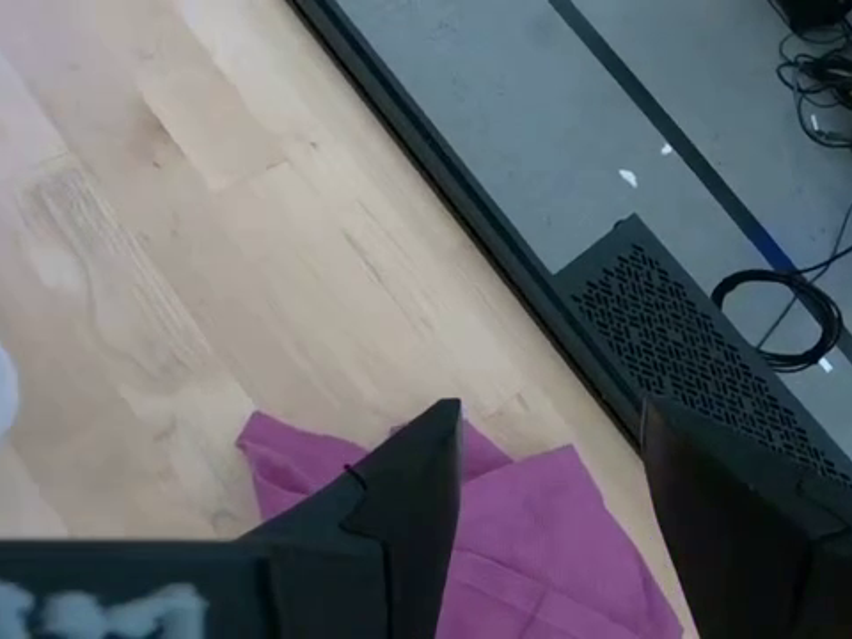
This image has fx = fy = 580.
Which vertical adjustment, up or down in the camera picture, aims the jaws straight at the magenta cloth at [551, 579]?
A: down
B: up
A
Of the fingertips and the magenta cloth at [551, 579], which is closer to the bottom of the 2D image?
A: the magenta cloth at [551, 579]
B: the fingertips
A
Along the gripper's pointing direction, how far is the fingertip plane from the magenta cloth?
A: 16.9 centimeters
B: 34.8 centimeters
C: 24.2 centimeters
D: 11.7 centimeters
D
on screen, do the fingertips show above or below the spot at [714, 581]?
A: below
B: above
B
